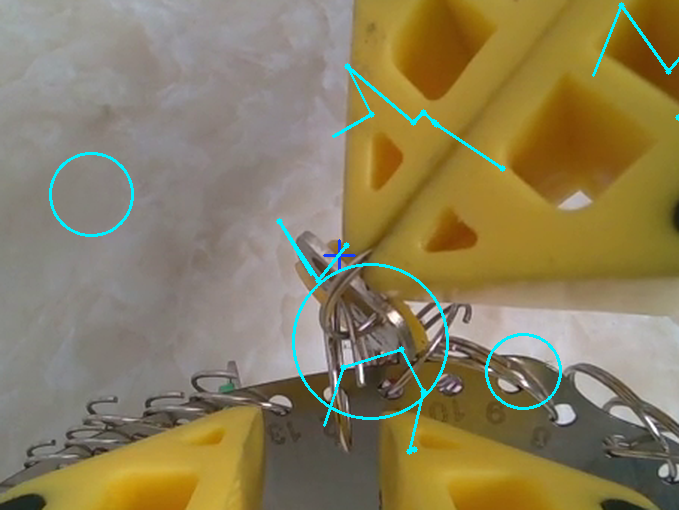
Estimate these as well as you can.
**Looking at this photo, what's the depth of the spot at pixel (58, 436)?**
188mm

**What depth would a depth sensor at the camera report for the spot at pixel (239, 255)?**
240mm

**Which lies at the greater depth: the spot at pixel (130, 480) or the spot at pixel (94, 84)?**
The spot at pixel (94, 84)

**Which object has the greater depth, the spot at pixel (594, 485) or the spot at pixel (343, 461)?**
The spot at pixel (343, 461)

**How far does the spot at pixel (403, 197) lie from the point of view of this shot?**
67mm

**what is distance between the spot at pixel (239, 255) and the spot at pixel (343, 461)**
145mm

